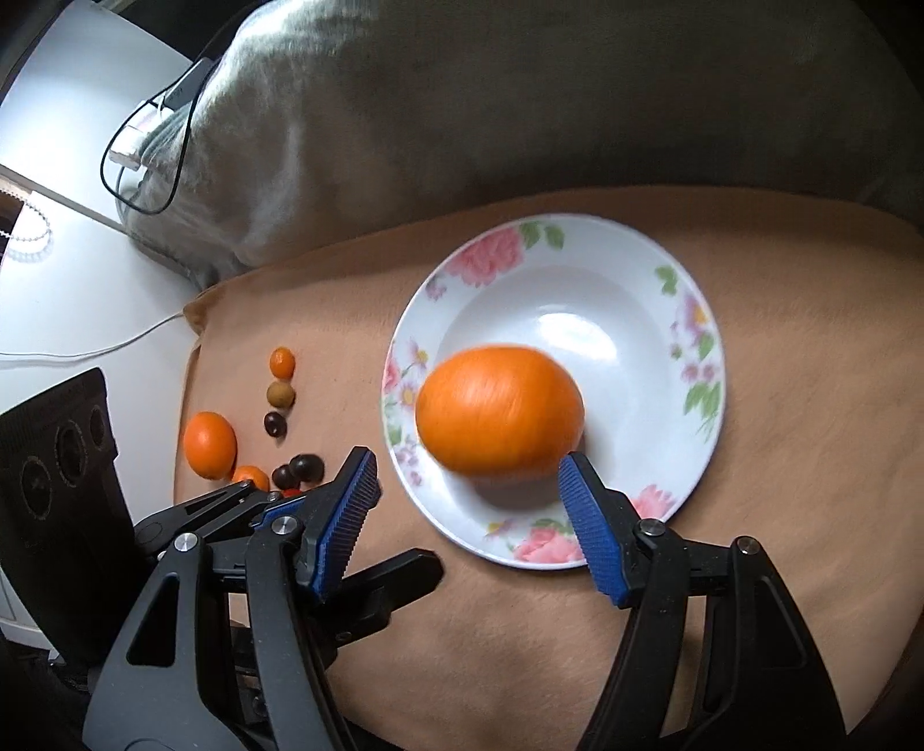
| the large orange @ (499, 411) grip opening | 2.7 inches |
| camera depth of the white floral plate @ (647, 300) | 6.2 inches |
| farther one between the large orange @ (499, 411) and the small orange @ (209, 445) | The small orange |
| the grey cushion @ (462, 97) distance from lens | 5.2 inches |
